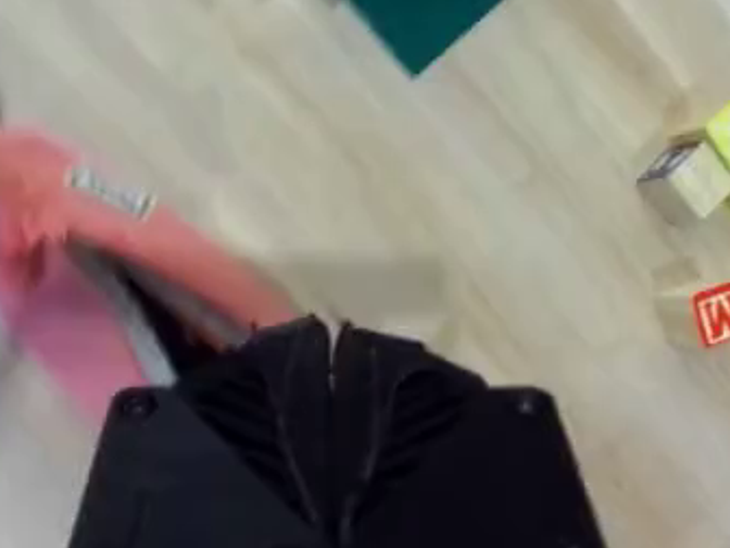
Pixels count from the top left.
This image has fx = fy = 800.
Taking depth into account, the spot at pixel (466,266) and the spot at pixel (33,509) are 9.5 inches apart.
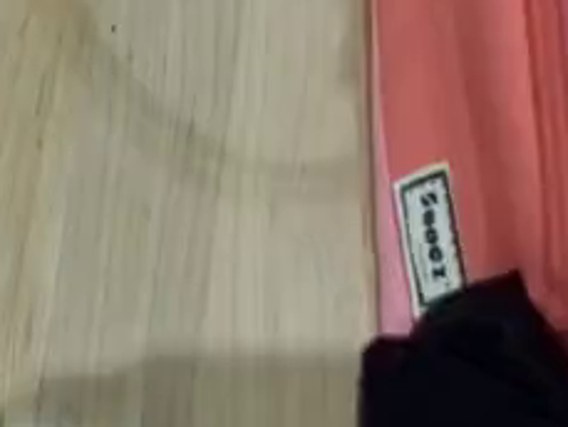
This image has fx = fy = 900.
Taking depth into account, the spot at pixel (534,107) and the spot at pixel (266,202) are 4.4 inches apart.
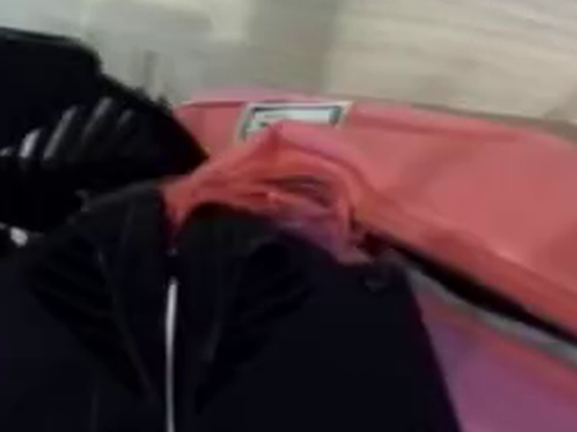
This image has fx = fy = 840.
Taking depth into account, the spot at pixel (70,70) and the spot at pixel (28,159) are 1.0 inches apart.
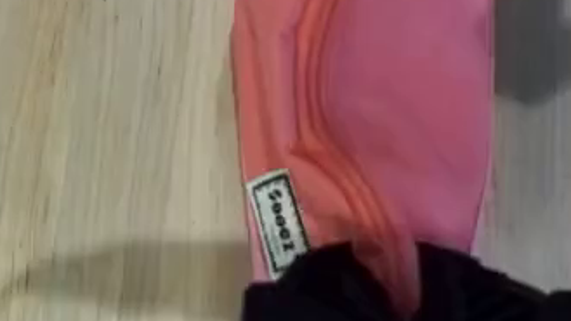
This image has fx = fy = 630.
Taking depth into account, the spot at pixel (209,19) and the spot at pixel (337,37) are 3.9 inches apart.
